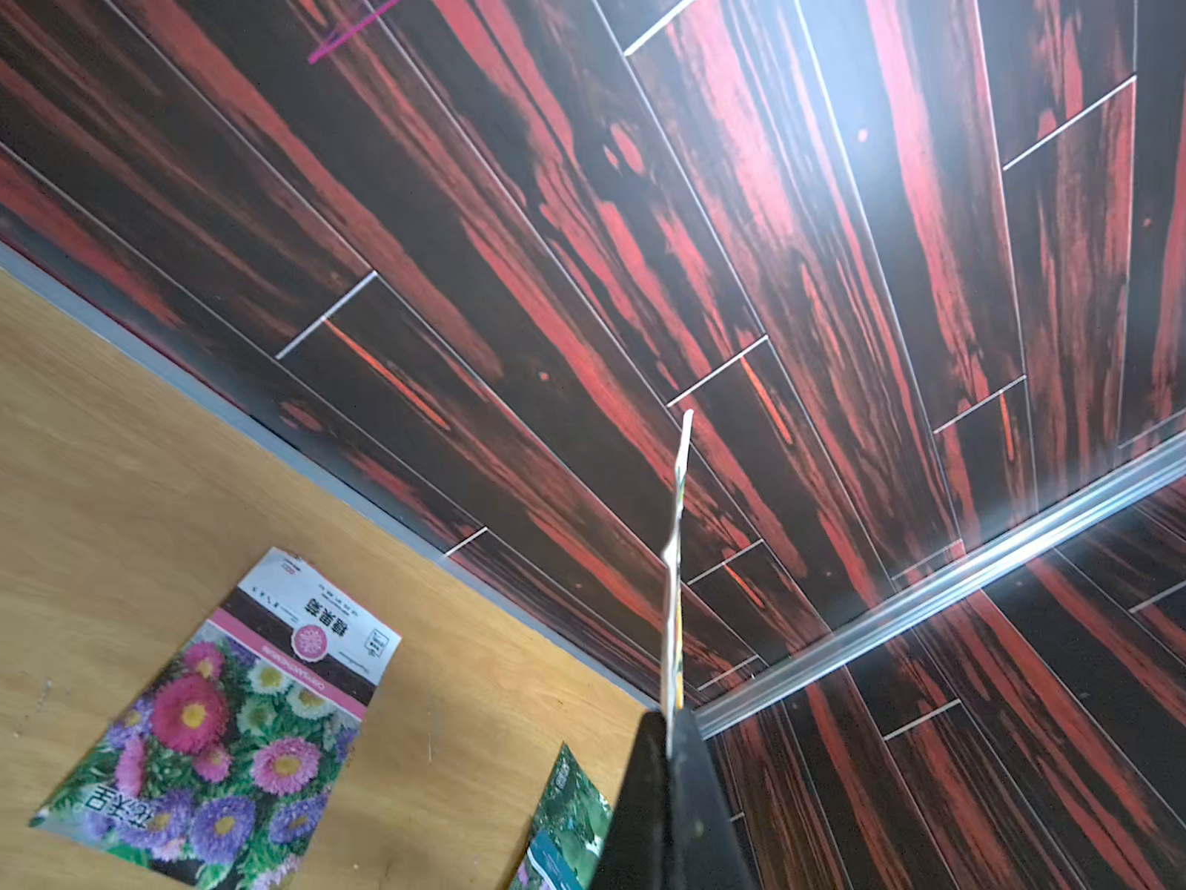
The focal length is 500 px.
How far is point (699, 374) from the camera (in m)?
0.46
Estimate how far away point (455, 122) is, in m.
0.32
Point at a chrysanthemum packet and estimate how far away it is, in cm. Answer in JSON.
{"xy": [198, 789], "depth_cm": 25.2}
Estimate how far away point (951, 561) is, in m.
0.72
